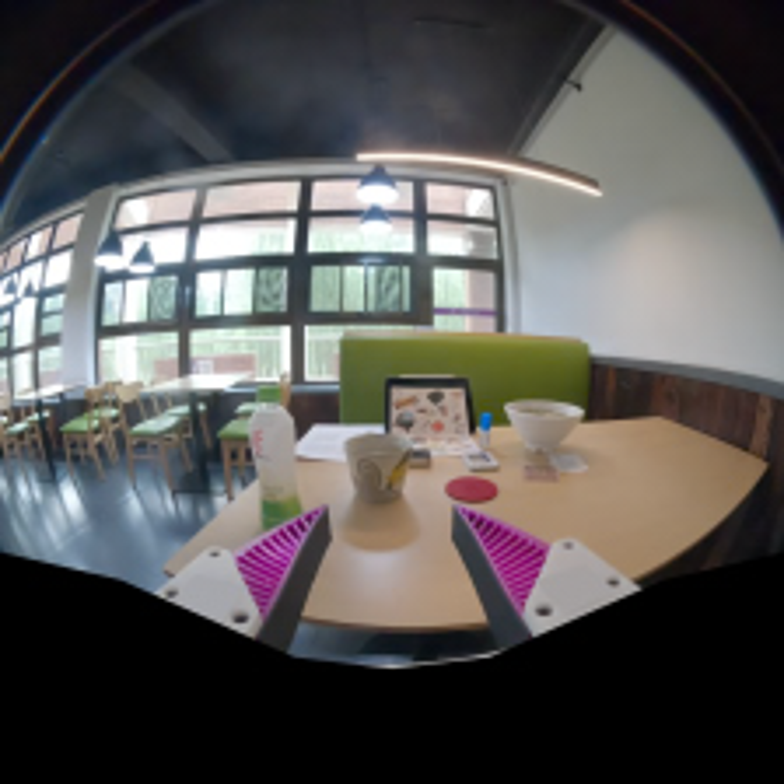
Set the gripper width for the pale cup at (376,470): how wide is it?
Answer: 78 mm
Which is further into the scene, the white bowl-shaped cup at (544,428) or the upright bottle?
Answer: The white bowl-shaped cup
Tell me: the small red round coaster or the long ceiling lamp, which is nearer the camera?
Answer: The small red round coaster
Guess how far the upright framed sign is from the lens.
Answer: 866 mm
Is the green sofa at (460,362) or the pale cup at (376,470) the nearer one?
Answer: The pale cup
